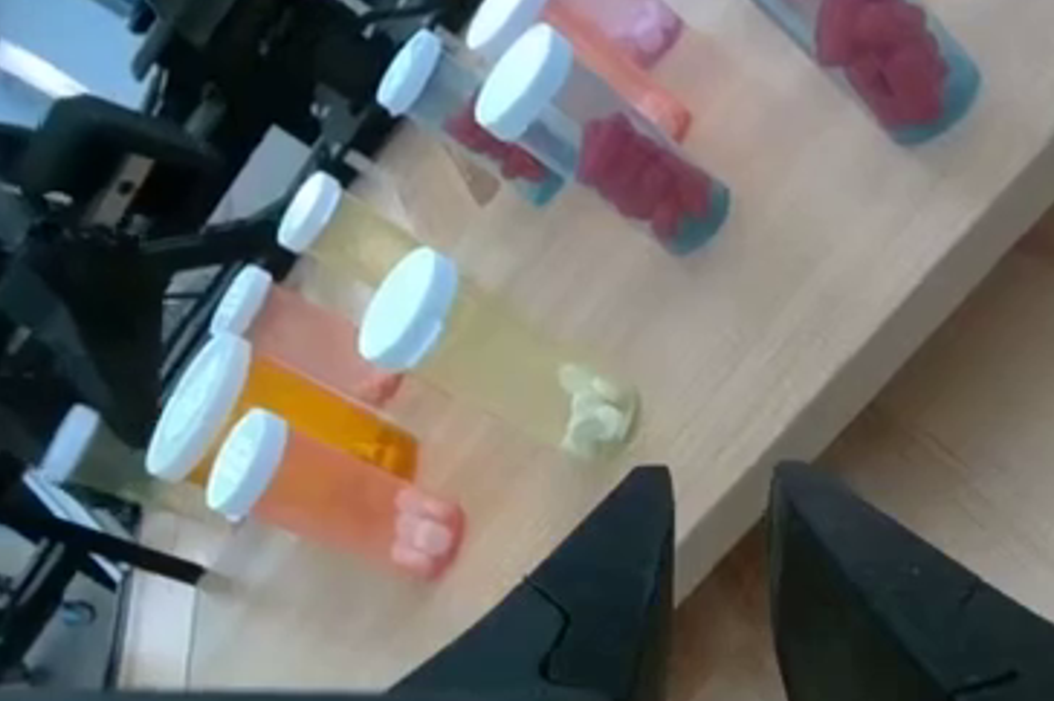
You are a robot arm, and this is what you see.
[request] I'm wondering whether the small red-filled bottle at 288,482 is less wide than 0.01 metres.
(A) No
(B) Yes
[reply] (A) No
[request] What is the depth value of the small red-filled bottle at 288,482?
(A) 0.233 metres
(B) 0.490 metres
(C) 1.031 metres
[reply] (A) 0.233 metres
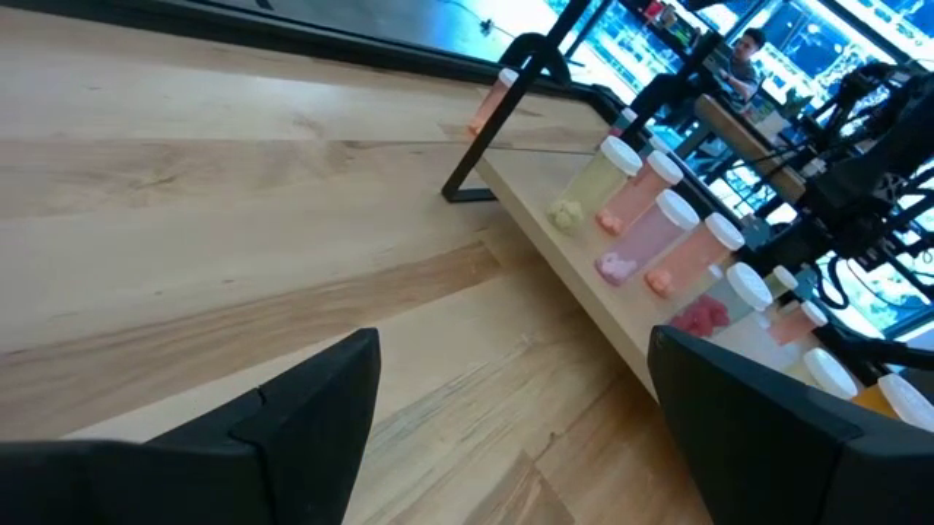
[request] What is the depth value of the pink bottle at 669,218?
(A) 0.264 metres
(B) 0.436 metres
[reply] (A) 0.264 metres
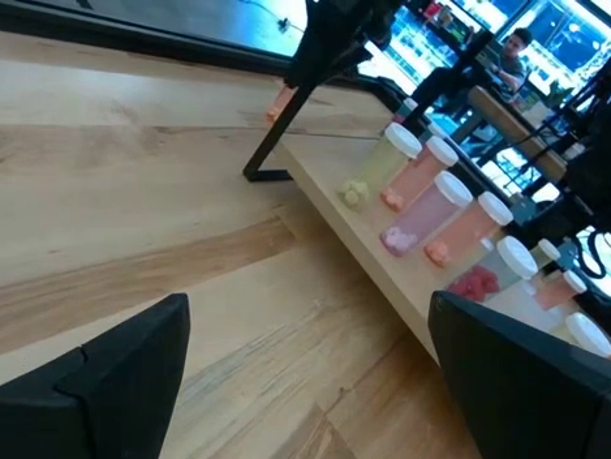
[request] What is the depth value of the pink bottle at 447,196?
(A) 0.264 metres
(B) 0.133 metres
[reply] (A) 0.264 metres
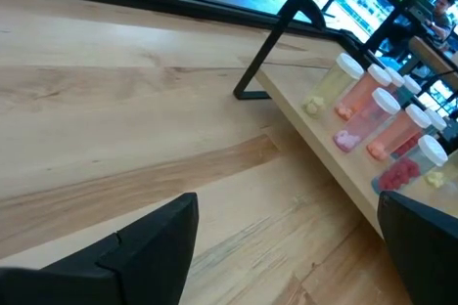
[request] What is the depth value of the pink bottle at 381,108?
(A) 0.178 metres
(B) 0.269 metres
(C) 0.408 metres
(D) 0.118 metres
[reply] (B) 0.269 metres
